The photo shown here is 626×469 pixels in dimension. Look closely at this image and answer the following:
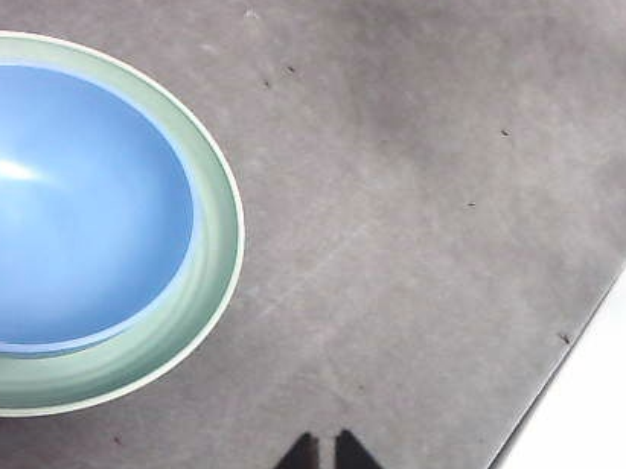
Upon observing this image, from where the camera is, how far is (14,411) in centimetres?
26.6

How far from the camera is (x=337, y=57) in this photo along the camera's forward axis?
0.482 metres

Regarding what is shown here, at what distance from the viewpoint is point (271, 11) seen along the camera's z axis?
1.574 ft

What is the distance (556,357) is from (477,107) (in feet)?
0.636

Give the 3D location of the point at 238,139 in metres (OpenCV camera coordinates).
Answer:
(-0.044, -0.056, 0.417)

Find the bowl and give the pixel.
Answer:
(12,201)

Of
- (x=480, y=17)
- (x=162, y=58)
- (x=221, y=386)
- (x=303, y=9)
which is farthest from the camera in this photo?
(x=480, y=17)

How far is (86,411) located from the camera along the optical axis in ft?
1.021

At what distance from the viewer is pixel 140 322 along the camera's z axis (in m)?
0.316

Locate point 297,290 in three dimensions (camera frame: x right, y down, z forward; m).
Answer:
(-0.008, 0.031, 0.382)

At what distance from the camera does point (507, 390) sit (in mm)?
398

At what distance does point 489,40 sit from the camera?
558 millimetres

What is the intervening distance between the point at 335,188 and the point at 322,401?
0.137 metres

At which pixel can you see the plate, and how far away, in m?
(210, 250), 0.343 m

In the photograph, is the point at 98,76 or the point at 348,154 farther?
the point at 348,154

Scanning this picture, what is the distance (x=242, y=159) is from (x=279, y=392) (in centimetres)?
14.1

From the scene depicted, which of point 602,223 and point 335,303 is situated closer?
point 335,303

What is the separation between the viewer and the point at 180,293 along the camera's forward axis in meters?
0.328

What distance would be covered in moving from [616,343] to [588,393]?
0.049m
